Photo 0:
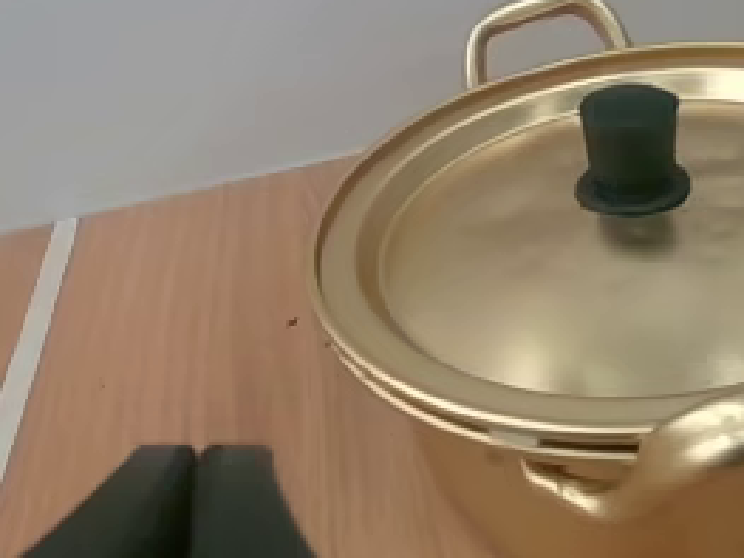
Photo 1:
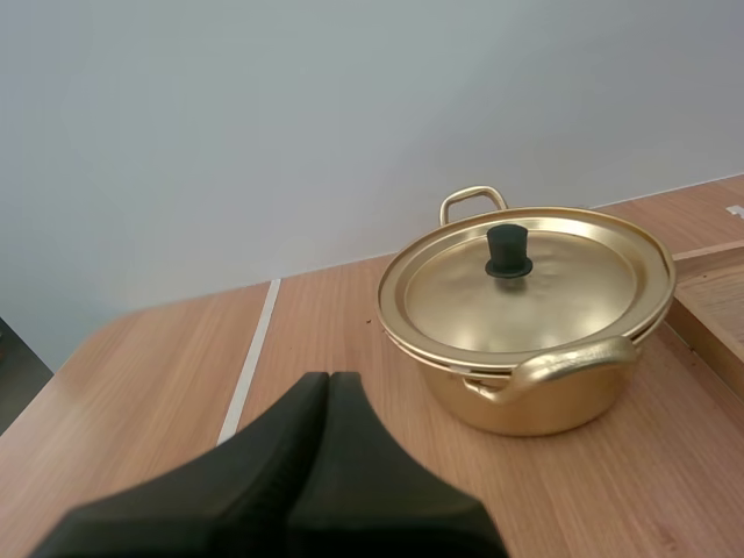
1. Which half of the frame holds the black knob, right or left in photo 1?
right
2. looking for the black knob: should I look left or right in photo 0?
right
